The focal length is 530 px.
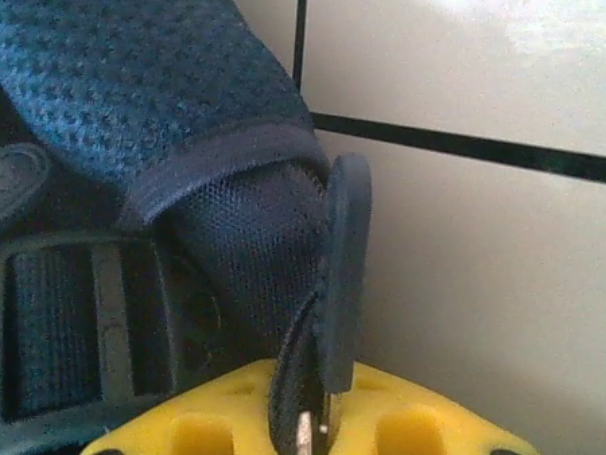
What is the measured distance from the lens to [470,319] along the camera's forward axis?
10.0 cm

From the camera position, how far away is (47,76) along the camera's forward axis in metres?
0.09

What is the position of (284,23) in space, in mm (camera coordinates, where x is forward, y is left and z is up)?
(136, 5, 53)

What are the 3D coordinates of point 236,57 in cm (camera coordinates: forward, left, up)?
(9.8, 1.3, 3.2)

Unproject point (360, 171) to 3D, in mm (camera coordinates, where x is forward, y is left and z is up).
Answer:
(69, -7, 7)

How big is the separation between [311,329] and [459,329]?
0.04 m

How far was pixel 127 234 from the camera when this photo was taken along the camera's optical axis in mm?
95

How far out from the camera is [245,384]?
0.271 ft

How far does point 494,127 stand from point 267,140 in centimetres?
4.0

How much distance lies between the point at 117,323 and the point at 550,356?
7.0 cm

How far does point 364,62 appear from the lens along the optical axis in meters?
0.12

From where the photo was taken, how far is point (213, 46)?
3.82 inches

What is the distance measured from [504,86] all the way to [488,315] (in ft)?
0.13

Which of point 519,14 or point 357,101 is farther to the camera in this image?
point 357,101

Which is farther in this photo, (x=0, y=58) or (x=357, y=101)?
(x=357, y=101)

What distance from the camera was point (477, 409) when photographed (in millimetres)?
100

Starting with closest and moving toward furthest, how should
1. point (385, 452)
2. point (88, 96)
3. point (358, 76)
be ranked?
point (385, 452) < point (88, 96) < point (358, 76)

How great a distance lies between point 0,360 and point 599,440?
9.2 centimetres

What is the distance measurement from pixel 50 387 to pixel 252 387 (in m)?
0.03

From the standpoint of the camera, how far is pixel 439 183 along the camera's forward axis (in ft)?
0.33

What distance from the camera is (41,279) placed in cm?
8.5

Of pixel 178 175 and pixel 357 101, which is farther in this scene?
pixel 357 101

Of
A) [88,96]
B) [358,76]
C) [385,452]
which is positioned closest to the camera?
[385,452]
